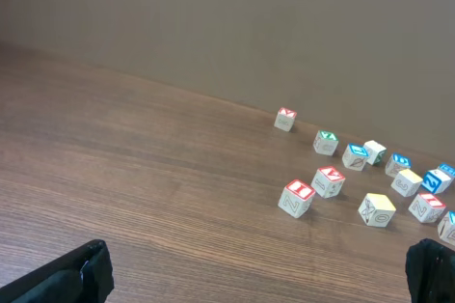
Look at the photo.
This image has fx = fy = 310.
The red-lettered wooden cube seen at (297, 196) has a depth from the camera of thirty-seven centimetres.
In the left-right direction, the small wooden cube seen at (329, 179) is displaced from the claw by nine centimetres to the right.
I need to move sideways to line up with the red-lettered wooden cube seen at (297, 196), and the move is four centimetres to the right.
